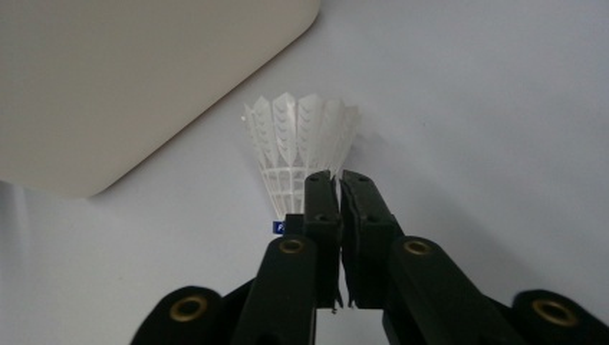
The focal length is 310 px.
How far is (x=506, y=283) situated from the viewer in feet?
0.450

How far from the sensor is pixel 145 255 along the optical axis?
19.9 cm

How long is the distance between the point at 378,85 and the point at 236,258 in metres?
0.138

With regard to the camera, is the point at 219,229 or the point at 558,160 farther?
the point at 219,229

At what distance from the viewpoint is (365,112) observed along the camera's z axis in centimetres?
19.5

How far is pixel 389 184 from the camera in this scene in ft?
0.562

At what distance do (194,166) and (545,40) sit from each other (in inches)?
9.07

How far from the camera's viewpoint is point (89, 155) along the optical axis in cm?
19.5

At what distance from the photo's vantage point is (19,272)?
226mm

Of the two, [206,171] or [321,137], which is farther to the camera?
[206,171]

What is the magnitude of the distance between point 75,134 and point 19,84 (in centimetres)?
3.9

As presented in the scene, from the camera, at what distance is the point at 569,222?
0.458 ft

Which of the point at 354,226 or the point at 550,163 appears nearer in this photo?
the point at 354,226

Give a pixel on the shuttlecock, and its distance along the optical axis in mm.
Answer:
(299, 144), 140 mm

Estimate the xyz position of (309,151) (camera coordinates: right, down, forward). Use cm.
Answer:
(0.2, -0.9, 13.9)

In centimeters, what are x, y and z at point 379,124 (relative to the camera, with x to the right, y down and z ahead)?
(4.6, -2.9, 18.8)

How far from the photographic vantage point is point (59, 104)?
0.163 meters
